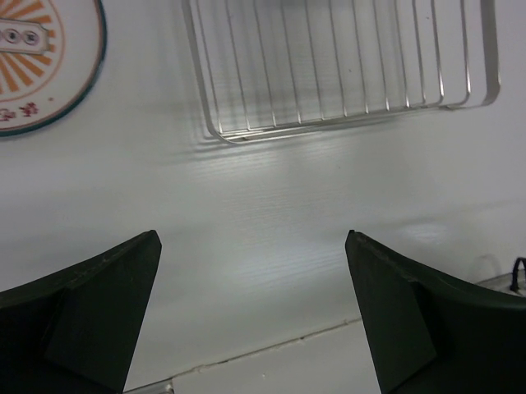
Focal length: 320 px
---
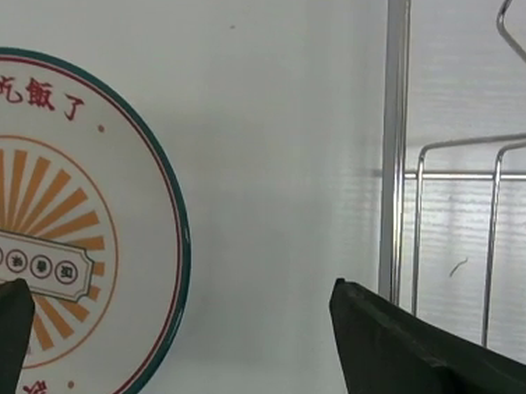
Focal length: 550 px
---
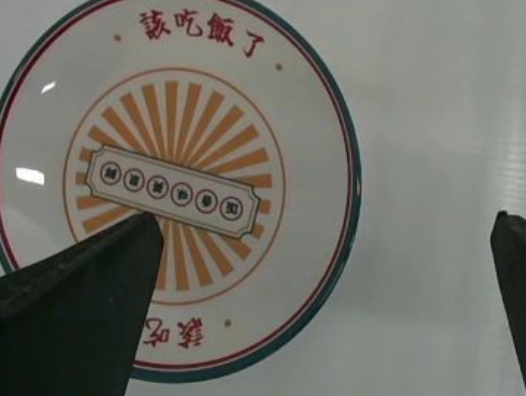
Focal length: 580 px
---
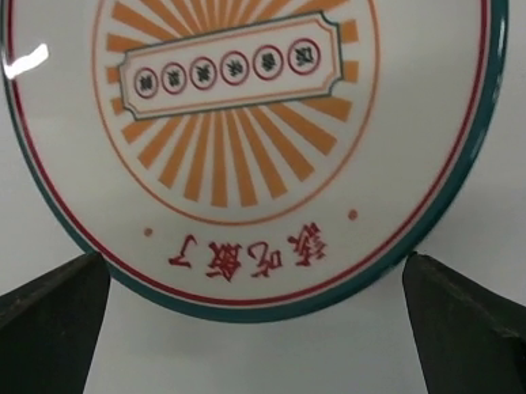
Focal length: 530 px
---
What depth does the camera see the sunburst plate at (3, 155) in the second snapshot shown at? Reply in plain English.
From the lens, the sunburst plate at (3, 155) in the second snapshot shown is about 272 mm away.
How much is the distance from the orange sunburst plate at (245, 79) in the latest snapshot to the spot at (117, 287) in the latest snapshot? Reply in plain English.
Measured point to point, the orange sunburst plate at (245, 79) in the latest snapshot and the spot at (117, 287) in the latest snapshot are 120 mm apart.
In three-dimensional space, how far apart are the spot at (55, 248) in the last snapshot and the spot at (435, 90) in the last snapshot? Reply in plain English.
Measured point to point, the spot at (55, 248) in the last snapshot and the spot at (435, 90) in the last snapshot are 198 mm apart.
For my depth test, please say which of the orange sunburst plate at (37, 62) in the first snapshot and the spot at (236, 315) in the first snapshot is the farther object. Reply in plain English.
Of the orange sunburst plate at (37, 62) in the first snapshot and the spot at (236, 315) in the first snapshot, the more remote from the camera is the spot at (236, 315) in the first snapshot.
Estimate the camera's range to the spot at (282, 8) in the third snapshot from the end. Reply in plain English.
The spot at (282, 8) in the third snapshot from the end sits 268 mm from the camera.
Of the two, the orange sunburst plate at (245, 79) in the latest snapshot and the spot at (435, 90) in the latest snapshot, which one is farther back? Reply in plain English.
Of the two, the orange sunburst plate at (245, 79) in the latest snapshot and the spot at (435, 90) in the latest snapshot, the farther is the orange sunburst plate at (245, 79) in the latest snapshot.
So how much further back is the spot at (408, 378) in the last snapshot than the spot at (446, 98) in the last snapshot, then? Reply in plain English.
With the spot at (446, 98) in the last snapshot set to zero depth, the spot at (408, 378) in the last snapshot sits at 32 mm.
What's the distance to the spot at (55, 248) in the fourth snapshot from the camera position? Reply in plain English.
Looking through the camera, the spot at (55, 248) in the fourth snapshot is about 269 mm away.
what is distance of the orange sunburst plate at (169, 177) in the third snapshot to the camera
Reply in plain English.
The scene depth at the orange sunburst plate at (169, 177) in the third snapshot is 313 mm.
